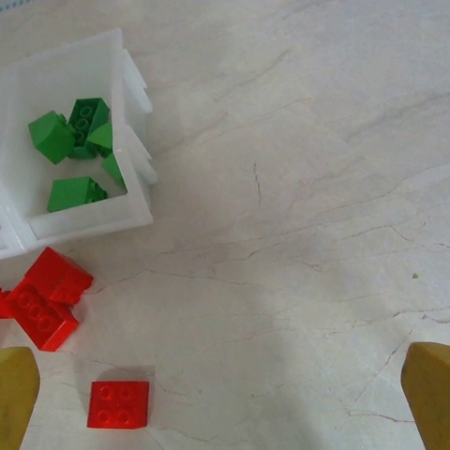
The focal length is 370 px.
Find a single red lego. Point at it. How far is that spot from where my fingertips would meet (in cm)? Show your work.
Where the fingertips would meet: at (219, 365), depth ≈ 9.3 cm
Single red lego: at (118, 404), depth ≈ 26.3 cm
Forward = object depth - fingertip depth = 26.3 - 9.3 = 17.0 cm
Right of the fingertips ≈ -6.9 cm
Down from the fingertips ≈ 9.3 cm
Straight-line distance = sqrt(forward^2 + right^2 + down^2) = sqrt(17.0^2 + (-6.9)^2 + 9.3^2) = 20.6 cm
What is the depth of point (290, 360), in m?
0.27
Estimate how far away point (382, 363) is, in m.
0.25
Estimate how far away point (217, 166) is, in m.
0.35
